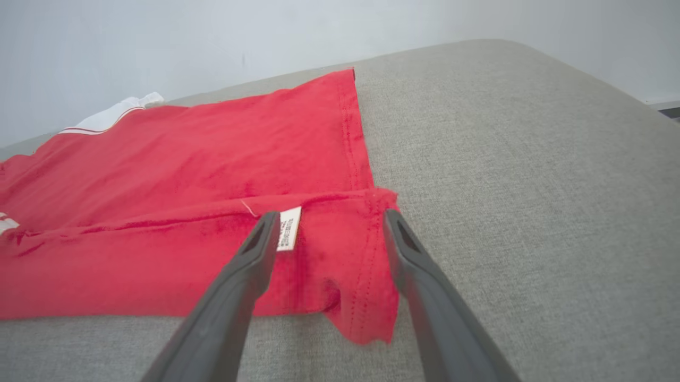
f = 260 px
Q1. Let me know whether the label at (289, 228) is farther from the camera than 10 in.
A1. no

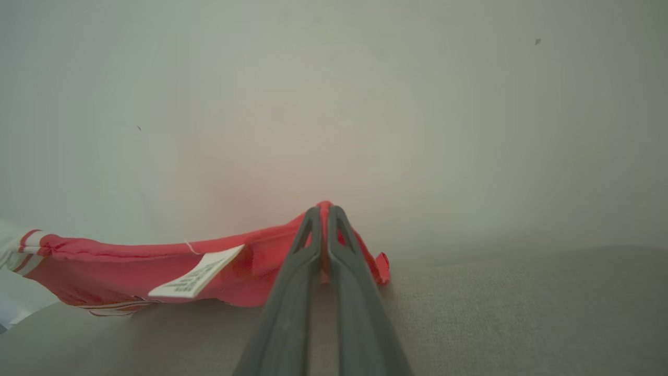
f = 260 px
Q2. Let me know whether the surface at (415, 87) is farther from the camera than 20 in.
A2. no

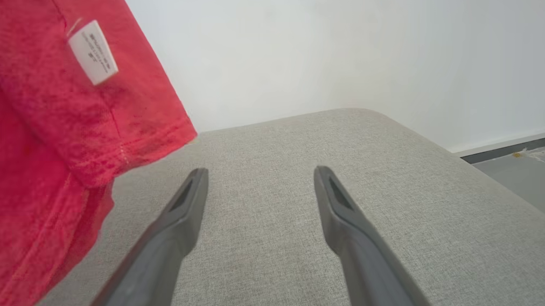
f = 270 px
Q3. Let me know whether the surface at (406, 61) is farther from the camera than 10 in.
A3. yes

